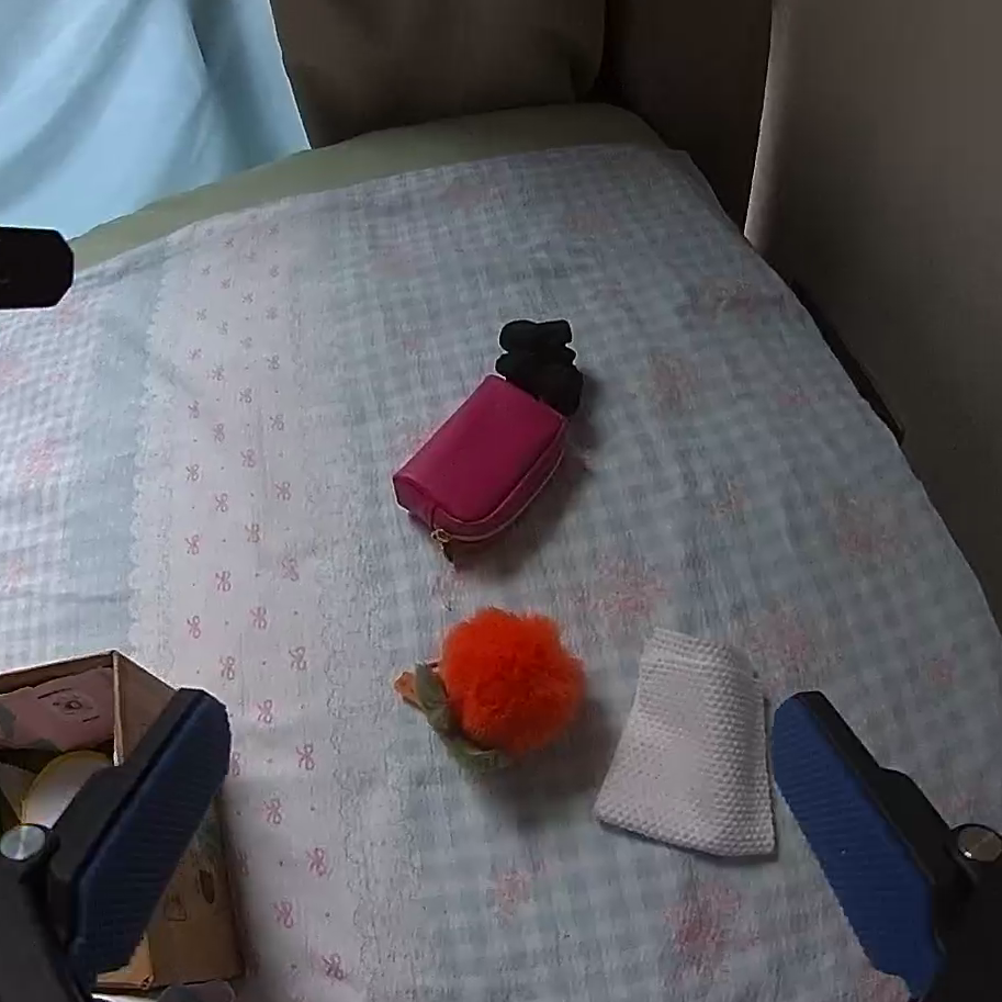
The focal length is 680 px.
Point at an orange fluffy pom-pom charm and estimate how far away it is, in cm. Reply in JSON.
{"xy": [502, 689], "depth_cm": 30.5}
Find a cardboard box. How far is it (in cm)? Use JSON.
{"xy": [191, 942], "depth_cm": 25.1}
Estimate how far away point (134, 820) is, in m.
0.078
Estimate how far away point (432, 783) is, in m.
0.341
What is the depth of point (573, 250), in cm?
53.4
